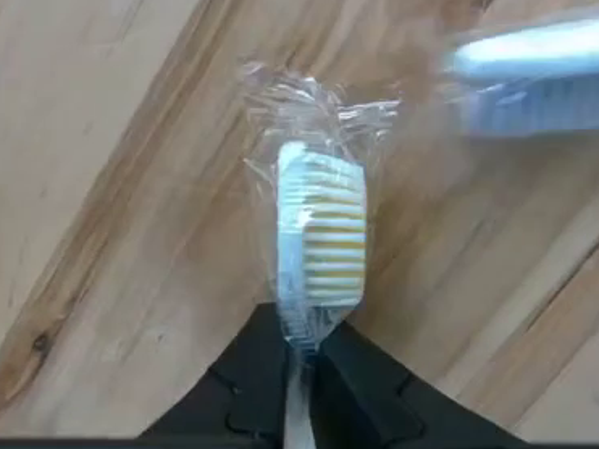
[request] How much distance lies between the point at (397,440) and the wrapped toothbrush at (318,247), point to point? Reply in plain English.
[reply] I get 1.6 inches.
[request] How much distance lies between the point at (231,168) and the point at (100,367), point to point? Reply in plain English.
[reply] I get 2.0 inches.
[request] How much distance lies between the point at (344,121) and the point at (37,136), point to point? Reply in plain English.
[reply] I get 2.3 inches.
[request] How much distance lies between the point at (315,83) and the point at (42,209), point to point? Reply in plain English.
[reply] I get 2.3 inches.
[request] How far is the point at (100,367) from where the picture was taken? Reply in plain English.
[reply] Around 4.2 inches.
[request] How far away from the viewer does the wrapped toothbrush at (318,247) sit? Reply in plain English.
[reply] It's about 3.6 inches away.
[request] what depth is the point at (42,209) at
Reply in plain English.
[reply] Roughly 3.9 inches.
